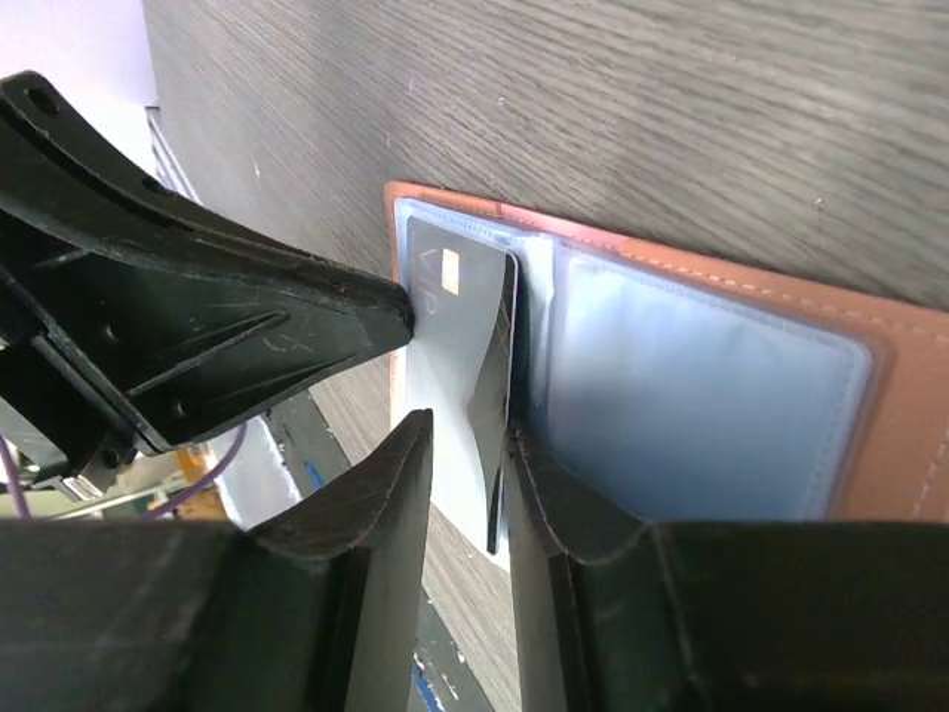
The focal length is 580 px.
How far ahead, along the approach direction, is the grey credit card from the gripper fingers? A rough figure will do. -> 3cm
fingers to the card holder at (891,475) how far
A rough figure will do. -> 9cm
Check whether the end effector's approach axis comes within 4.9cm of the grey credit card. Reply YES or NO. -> YES
